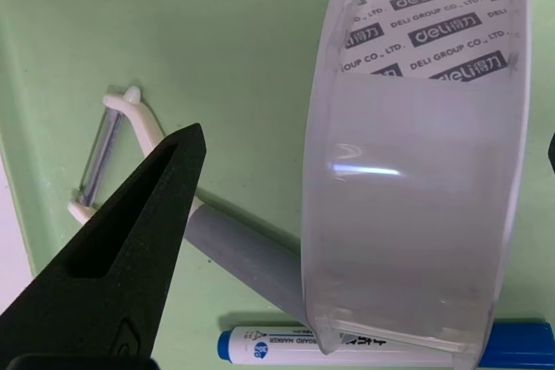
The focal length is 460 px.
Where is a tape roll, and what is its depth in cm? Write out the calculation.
Pixel: (418, 117)
Edge pixels: (306, 135), (521, 162)
Size in pixels = sqrt((521 - 306)**2 + (162 - 135)**2) = 217 px
True size ~ 3.6 cm
Depth = focal length * true size / size in pixels = 460 * 3.6 / 217 = 7.6 cm
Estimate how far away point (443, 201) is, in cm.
7.6
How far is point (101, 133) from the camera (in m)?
0.202
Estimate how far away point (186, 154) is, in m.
0.106
